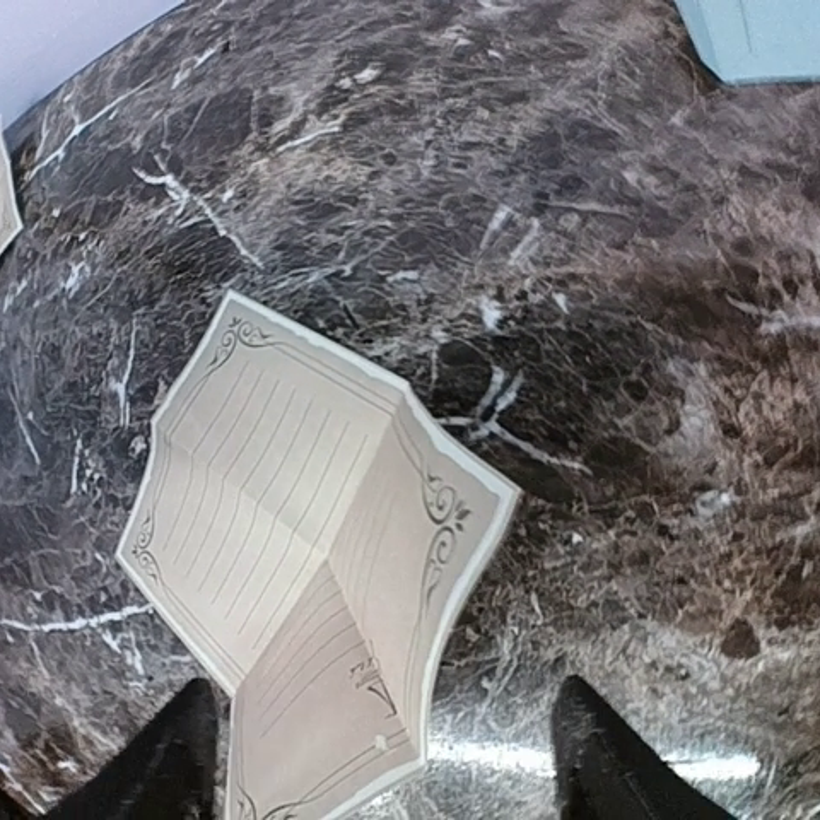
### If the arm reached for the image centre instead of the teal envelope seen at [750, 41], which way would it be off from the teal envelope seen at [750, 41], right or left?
left

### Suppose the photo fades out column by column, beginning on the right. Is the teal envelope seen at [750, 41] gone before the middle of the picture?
yes

